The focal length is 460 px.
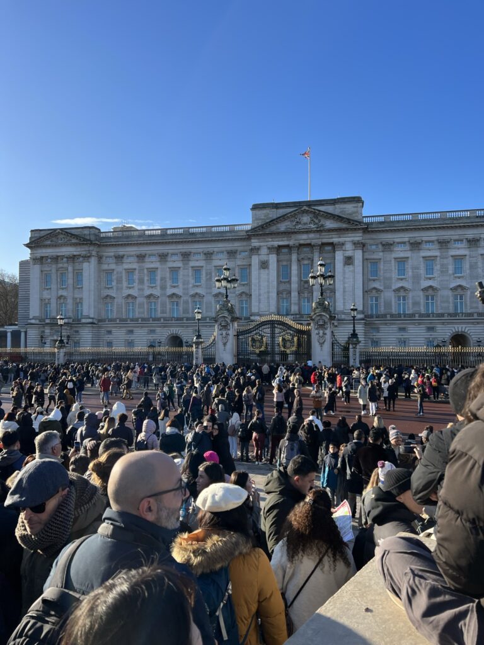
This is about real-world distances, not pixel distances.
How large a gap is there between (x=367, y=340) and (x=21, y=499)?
51.2m

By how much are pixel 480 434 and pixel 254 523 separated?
10.8 ft

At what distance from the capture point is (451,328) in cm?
5038

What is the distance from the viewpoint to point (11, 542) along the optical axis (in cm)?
324

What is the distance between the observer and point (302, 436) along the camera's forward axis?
988 cm

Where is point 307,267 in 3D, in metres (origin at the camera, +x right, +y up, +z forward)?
(7.50, 6.34, 53.31)

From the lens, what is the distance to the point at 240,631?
2926 mm

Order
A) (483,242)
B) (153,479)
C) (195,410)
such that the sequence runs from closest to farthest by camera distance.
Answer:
(153,479)
(195,410)
(483,242)

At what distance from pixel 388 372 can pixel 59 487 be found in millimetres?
25431

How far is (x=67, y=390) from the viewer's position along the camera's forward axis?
15586mm

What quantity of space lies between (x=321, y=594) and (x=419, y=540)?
98 centimetres

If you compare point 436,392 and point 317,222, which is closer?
point 436,392

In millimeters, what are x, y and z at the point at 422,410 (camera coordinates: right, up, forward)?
(7539, -3697, 19359)

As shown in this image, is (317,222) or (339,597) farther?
(317,222)

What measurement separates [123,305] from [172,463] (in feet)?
191

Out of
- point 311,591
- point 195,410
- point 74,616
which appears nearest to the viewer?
point 74,616

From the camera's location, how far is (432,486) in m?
3.12

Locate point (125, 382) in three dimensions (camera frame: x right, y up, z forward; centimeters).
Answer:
(-642, -330, 2545)

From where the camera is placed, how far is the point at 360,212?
2035 inches

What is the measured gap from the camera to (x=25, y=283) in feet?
220

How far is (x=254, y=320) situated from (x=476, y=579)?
5037cm

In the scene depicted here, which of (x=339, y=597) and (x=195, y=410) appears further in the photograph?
(x=195, y=410)

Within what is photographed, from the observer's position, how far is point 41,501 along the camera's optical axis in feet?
9.71
